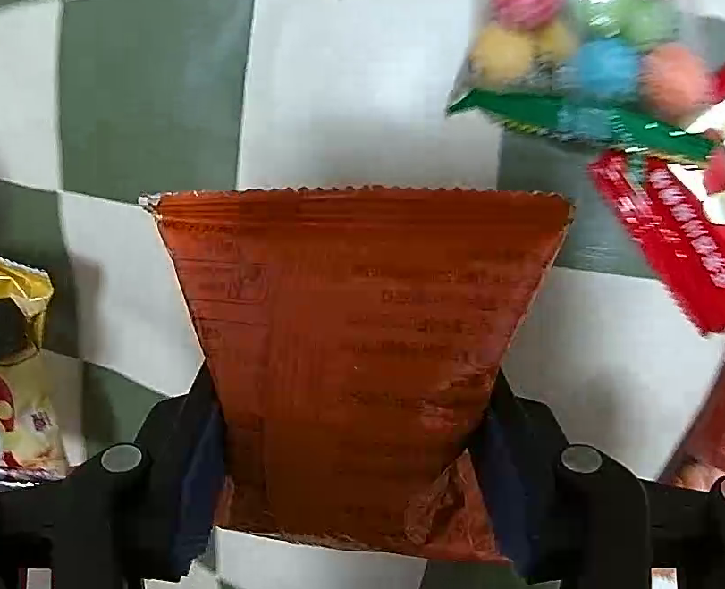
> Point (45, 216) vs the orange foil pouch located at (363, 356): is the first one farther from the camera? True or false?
True
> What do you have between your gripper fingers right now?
A reddish-orange snack-style packet
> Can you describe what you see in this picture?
Black gripper fingers are around a reddish-orange packet above a green and white checkered surface, with other colorful packages near the edges.
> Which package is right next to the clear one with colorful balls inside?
A bright red package with white writing
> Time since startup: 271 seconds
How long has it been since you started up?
271 seconds
